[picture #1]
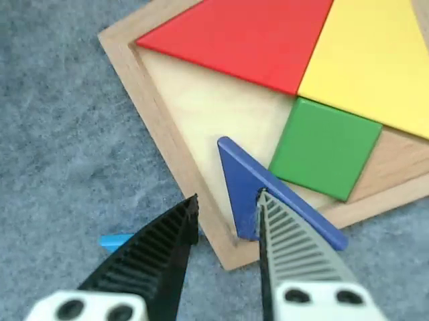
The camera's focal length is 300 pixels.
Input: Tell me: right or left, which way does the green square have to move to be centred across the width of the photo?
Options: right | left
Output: left
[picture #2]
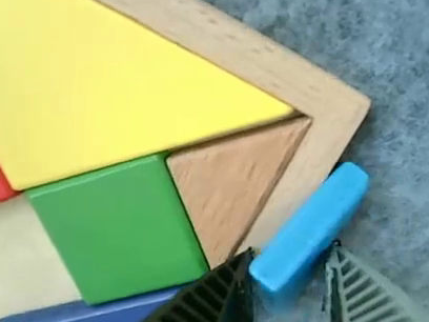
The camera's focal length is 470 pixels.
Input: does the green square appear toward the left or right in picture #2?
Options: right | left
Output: left
